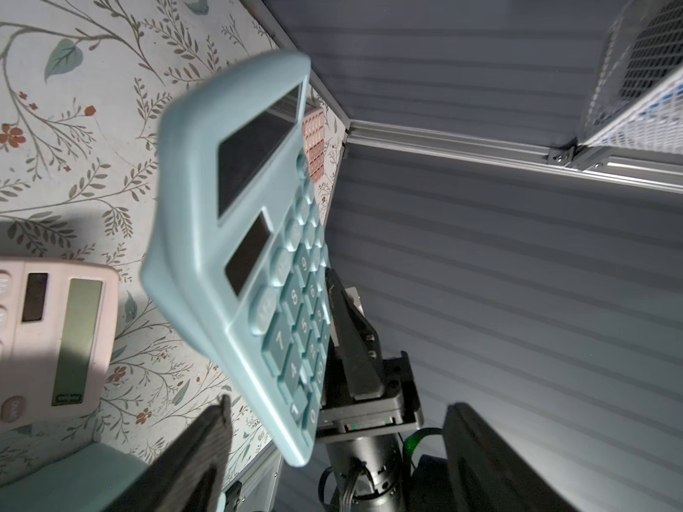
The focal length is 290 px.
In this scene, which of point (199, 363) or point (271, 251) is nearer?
point (271, 251)

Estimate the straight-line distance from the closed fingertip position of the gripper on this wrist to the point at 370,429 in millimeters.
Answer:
98

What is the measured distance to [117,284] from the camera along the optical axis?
220 millimetres

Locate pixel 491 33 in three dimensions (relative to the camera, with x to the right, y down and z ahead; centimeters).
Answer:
(16.1, -22.5, 31.5)

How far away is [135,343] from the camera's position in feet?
0.97

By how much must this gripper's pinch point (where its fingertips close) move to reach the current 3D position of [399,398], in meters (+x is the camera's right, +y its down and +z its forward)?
(0.037, 0.028, 0.075)

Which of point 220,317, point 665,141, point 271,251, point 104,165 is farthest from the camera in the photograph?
point 104,165

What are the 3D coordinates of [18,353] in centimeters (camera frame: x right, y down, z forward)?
(-22.1, 6.2, 19.0)

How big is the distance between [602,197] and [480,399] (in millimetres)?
435

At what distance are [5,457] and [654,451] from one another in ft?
2.91

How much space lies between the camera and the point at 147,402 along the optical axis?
0.33 m

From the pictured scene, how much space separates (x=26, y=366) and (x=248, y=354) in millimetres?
236

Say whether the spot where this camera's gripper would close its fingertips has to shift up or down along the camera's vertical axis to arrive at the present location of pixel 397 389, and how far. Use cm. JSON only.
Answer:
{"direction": "down", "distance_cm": 2.4}

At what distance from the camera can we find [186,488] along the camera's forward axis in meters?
0.07

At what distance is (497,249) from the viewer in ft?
1.99

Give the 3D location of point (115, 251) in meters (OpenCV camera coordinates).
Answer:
(-0.205, -0.003, 0.254)

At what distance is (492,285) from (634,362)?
255 millimetres

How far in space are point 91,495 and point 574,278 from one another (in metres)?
0.74

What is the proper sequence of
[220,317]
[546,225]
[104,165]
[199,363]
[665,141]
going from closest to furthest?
1. [220,317]
2. [665,141]
3. [104,165]
4. [199,363]
5. [546,225]

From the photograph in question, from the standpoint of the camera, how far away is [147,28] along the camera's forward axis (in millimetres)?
235

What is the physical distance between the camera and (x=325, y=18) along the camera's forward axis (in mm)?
361

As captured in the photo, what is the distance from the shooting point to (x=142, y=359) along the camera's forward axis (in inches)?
12.17

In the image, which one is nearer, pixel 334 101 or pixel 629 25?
pixel 629 25

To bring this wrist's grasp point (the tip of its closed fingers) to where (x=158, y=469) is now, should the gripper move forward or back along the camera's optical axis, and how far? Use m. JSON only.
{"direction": "back", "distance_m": 0.029}

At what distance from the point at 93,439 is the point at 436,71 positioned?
578 mm

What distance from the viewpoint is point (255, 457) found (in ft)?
2.04

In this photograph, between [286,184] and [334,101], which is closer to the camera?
[286,184]
